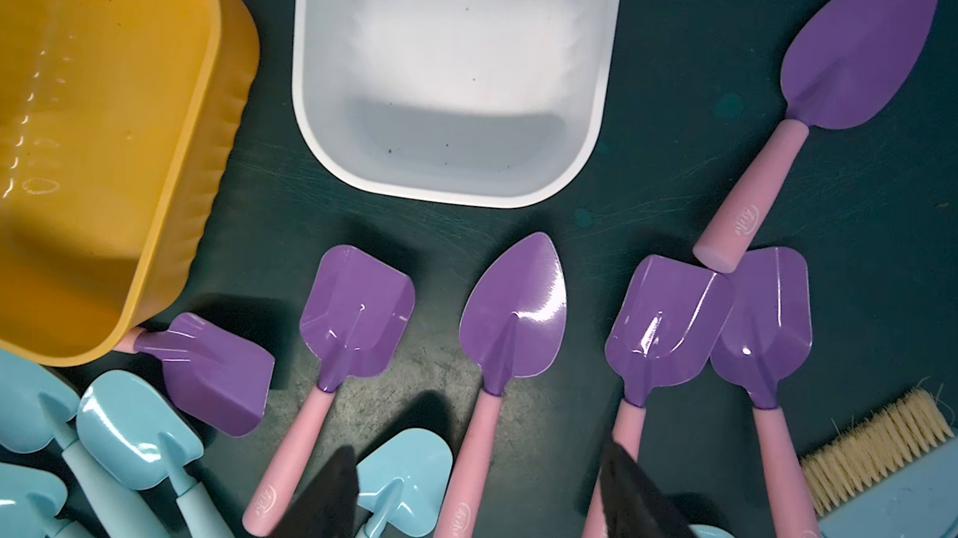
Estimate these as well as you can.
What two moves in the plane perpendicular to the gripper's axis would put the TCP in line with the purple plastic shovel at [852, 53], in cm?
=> Shift 24.1 cm right and 6.9 cm up.
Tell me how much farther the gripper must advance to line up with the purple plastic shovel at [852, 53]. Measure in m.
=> 0.227 m forward.
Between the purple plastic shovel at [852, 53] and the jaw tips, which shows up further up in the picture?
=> The purple plastic shovel at [852, 53] is further up in the picture.
